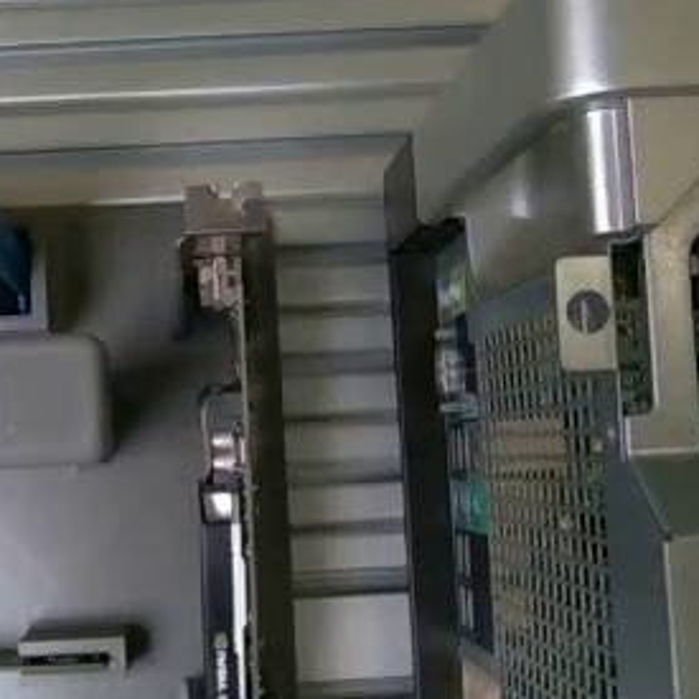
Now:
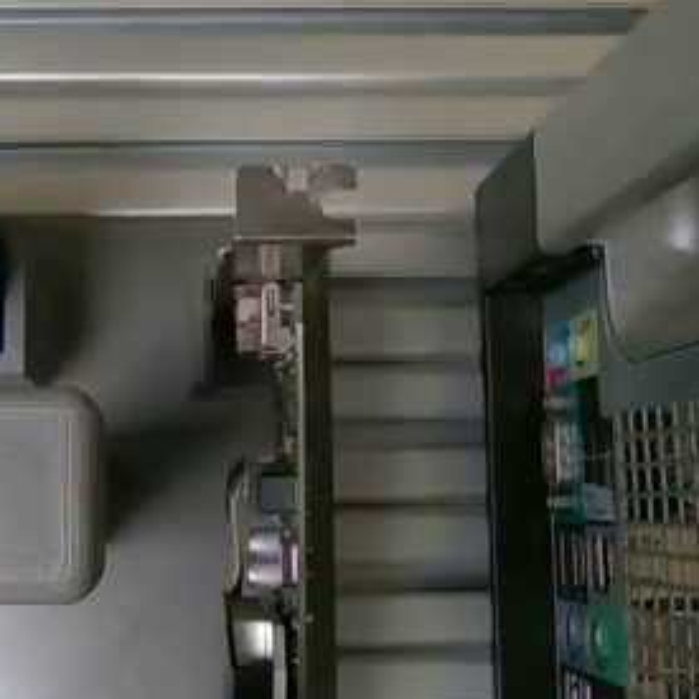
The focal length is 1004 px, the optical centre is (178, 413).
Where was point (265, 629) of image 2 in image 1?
[225, 497]
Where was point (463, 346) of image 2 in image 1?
[380, 295]
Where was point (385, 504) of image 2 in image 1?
[326, 418]
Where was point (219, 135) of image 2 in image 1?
[186, 138]
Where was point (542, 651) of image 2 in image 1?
[441, 520]
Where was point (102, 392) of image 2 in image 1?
[107, 337]
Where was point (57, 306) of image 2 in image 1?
[67, 276]
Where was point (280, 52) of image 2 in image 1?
[231, 70]
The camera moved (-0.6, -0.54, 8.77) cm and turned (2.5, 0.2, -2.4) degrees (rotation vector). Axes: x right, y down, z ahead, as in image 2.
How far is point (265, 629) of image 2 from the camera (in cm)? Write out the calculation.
Match in image 1: (225, 497)
Lens distortion: small
Without the rotation = (225, 497) rotated by (-2.5, -0.2, 2.4) degrees = (217, 543)
Shift in y = 543 - 629 = -86 px
Pixels from centre = 543 - 413 = 130 px
Depth = (focal length · move down - pixels from centre · move ahead) / shift = (1004 · (-0.54) - 130 · 8.77) / (-86) = (-542.16 - 1140.1) / (-86) = -1682.26 / (-86) = 19.6 cm
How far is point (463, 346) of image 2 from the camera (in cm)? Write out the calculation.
Match in image 1: (380, 295)
Lens distortion: small
Without the rotation = (380, 295) rotated by (-2.5, -0.2, 2.4) degrees = (379, 348)
Shift in x = 379 - 463 = -84 px
Pixels from centre = 379 - 178 = 201 px
Depth = (focal length · move right - pixels from centre · move ahead) / shift = (1004 · (-0.6) - 201 · 8.77) / (-84) = (-602.4 - 1762.77) / (-84) = -2365.17 / (-84) = 28.2 cm
